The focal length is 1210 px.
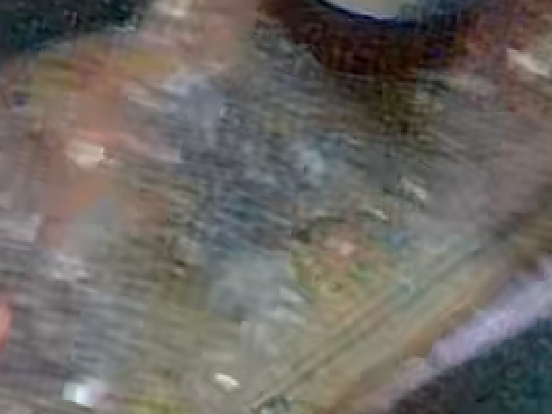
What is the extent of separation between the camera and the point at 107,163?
573 mm

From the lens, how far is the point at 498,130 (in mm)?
595

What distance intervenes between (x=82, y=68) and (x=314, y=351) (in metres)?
0.183

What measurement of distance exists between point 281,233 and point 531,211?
0.120 m

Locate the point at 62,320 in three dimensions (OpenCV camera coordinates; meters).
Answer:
(-0.095, 0.050, 0.539)

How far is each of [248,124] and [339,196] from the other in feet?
0.190

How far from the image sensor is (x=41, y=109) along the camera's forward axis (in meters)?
0.581

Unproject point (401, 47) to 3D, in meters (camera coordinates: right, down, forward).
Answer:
(0.062, -0.079, 0.593)

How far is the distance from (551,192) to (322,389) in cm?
15.0

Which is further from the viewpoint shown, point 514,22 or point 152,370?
point 514,22

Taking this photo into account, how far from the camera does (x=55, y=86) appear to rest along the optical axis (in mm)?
587

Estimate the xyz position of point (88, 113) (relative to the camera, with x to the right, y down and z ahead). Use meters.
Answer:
(-0.091, -0.046, 0.583)

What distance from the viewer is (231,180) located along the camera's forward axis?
1.874 ft

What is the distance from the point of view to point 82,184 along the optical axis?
0.568 meters

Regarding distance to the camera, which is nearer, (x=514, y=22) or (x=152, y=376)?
(x=152, y=376)

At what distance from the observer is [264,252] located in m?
0.553

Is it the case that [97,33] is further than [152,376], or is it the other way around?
[97,33]

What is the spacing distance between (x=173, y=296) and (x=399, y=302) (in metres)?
0.102

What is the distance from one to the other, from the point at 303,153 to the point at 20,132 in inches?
5.36

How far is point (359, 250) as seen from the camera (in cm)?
55.6

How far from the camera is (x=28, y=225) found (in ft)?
1.832
